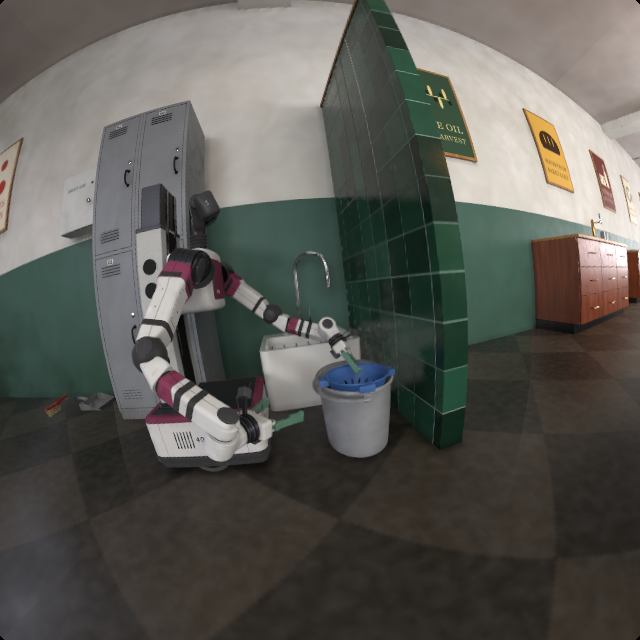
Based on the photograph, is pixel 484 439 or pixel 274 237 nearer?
pixel 484 439

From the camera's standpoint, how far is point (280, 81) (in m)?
1.55

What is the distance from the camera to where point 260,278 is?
1.70 m

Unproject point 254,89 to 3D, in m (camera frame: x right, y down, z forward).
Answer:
(-0.511, -1.799, 1.533)

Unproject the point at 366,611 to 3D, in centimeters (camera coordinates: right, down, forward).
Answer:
(8.8, 55.2, 29.2)

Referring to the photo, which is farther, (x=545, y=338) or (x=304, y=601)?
(x=545, y=338)

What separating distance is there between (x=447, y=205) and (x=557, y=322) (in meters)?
2.23

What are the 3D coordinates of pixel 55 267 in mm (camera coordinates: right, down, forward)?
(-2107, -418, 1394)

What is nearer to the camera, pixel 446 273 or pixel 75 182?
pixel 446 273

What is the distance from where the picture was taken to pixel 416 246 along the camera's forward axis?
0.83 meters

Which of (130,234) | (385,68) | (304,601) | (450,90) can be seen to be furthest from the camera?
(450,90)

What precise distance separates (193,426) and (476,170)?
273.9cm

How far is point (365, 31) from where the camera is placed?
700 millimetres

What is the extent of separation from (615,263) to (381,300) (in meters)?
3.19

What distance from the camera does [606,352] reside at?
3.735 feet

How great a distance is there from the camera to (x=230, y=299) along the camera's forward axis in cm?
168.3

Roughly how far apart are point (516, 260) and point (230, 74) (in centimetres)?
301.3

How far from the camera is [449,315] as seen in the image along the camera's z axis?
2.454ft

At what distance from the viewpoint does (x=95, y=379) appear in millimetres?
1549

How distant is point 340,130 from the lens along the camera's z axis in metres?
1.34

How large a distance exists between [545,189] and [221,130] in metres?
3.35

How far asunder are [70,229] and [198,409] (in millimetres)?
1936

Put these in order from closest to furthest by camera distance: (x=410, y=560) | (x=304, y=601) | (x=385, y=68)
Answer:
(x=304, y=601)
(x=410, y=560)
(x=385, y=68)
